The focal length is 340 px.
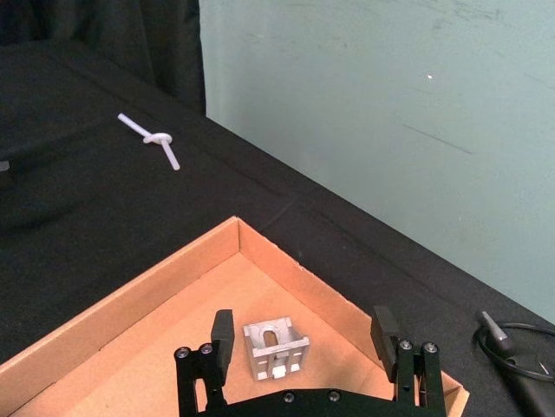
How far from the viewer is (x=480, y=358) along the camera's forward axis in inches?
10.07

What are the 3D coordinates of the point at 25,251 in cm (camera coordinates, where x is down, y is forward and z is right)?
(3.6, 28.8, -21.4)

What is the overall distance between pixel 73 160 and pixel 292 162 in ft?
1.720

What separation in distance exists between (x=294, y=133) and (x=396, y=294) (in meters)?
0.546

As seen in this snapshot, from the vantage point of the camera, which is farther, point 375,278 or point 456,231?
point 456,231

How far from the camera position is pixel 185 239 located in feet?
1.031

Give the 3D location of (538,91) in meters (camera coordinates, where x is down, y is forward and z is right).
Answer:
(-0.155, 0.447, 0.346)

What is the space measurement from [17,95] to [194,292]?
16.39 inches

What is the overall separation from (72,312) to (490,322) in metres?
0.319

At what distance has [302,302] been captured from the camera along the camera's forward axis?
0.273 meters

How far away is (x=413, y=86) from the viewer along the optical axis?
1.803ft

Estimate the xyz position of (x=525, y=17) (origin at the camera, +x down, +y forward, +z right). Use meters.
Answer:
(-0.237, 0.421, 0.308)

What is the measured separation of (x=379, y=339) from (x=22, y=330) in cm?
24.6

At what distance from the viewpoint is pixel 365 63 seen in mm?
583

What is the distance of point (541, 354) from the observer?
242 millimetres

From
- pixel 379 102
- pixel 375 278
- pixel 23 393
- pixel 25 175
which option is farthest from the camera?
pixel 379 102

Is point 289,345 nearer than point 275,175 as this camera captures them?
Yes

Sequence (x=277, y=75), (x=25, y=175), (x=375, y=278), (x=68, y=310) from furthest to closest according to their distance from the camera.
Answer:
(x=277, y=75), (x=25, y=175), (x=375, y=278), (x=68, y=310)

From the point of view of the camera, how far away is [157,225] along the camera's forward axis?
32.3 cm

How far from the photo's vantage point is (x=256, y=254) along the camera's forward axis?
289mm

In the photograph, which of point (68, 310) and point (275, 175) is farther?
point (275, 175)

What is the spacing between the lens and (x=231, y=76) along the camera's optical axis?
0.815 m

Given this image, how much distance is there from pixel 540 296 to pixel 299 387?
56.7 centimetres
